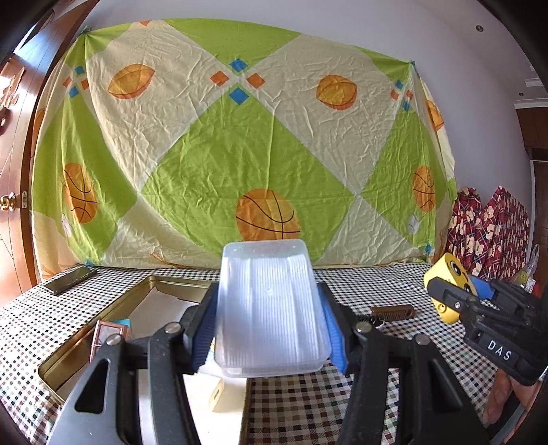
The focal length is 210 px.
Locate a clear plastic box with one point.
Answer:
(270, 308)

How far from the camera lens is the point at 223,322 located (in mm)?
91

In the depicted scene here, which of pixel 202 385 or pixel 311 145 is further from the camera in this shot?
pixel 311 145

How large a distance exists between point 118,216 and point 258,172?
0.362 meters

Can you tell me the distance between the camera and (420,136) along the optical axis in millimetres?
525

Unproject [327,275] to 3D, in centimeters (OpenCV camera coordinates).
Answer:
(15.5, 10.7, 52.2)

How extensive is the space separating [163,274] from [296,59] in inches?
26.20

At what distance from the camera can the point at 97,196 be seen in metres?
0.390

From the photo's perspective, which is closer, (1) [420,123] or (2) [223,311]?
(2) [223,311]

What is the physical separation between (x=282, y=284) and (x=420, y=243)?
69.3 centimetres

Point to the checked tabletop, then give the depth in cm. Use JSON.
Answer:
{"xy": [376, 284], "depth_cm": 45.2}

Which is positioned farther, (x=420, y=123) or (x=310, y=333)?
(x=420, y=123)

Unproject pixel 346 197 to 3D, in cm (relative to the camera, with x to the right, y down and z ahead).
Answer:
(20.2, -9.5, 50.7)

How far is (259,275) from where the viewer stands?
0.368 ft

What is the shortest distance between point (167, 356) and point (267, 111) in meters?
0.502

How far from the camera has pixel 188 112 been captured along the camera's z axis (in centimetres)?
39.7

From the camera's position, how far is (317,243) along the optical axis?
1.687 feet

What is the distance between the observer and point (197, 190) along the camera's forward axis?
43.7cm

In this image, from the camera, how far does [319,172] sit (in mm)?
483
